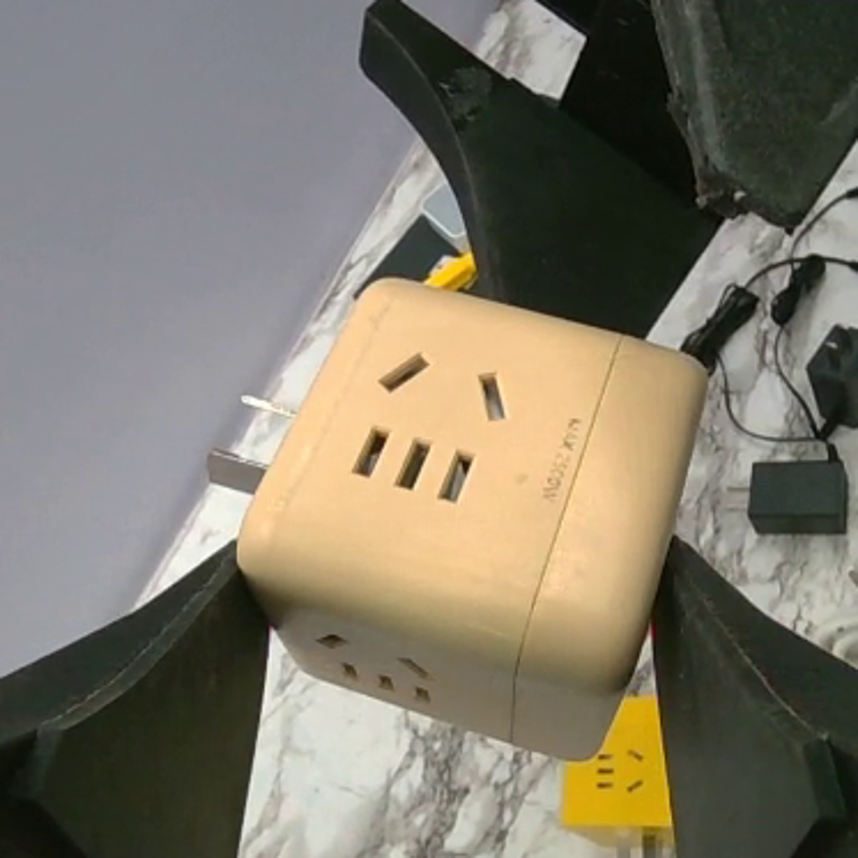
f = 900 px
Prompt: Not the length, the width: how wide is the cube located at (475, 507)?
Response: About 5.5 cm, judging by the image.

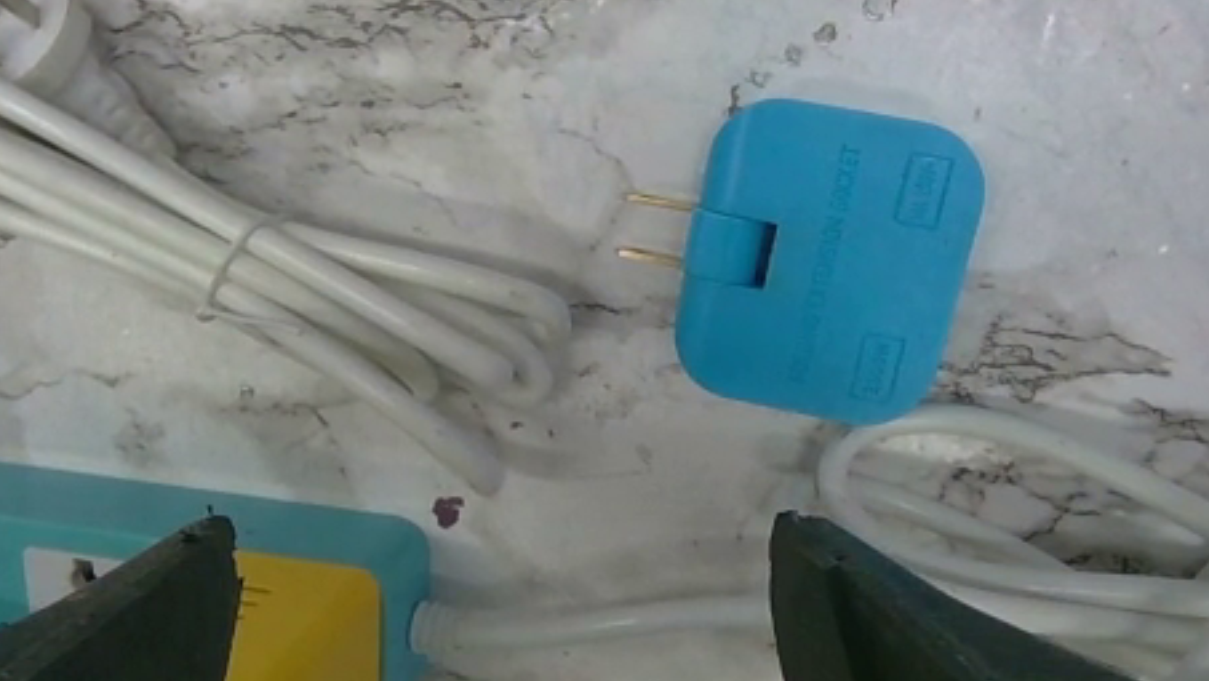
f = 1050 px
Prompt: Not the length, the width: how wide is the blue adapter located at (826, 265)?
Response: About 5.8 cm, judging by the image.

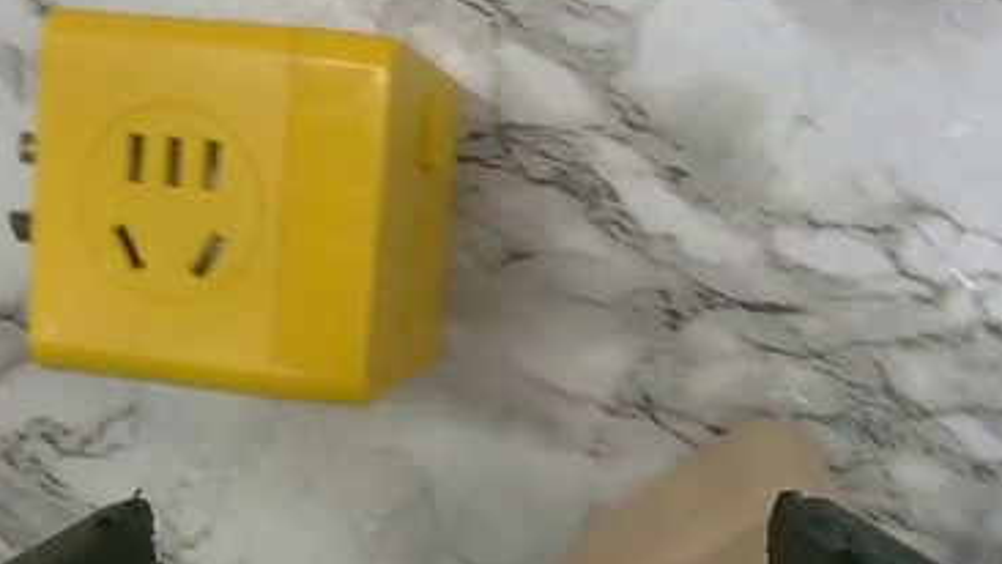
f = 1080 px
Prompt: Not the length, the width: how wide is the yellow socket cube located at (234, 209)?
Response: About 7.7 cm, judging by the image.

